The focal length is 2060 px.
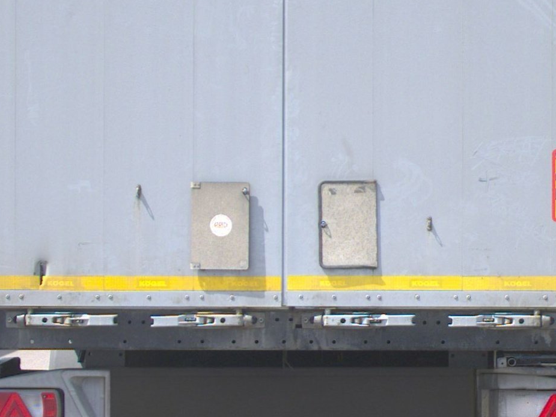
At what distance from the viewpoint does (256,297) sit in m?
7.06

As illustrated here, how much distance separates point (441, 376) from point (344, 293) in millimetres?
2403

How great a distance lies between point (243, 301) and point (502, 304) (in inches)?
34.9

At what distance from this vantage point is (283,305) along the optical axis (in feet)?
23.2

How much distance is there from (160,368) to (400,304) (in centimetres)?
172

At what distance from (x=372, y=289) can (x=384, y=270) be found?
29cm

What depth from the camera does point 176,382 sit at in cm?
867

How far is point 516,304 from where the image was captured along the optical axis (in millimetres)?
7006

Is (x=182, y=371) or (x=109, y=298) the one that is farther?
(x=182, y=371)

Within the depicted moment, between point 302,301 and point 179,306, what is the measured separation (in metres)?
0.49

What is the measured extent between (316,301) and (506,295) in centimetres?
65

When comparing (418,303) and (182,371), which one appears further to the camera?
(182,371)

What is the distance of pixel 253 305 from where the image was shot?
7.08 meters

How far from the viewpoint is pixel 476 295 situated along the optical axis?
7.05m

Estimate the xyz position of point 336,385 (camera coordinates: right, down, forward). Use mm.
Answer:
(318, 962, 11264)

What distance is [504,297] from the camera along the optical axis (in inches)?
276

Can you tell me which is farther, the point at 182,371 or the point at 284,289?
the point at 182,371

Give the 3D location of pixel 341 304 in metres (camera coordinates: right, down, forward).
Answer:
(0.22, 0.33, 7.08)

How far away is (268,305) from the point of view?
7.08m

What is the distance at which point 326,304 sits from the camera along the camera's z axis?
7101 millimetres

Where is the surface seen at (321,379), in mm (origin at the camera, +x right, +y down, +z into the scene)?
(238, 935, 11315)
